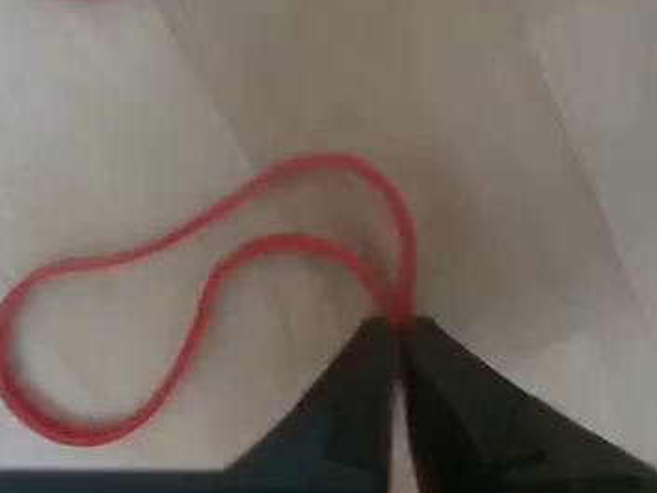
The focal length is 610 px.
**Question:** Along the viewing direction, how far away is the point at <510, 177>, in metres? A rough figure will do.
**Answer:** 0.08 m

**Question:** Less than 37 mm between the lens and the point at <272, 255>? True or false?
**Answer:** false

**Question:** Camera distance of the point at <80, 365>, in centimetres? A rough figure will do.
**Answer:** 9 cm

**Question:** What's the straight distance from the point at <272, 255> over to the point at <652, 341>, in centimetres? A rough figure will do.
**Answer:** 6 cm

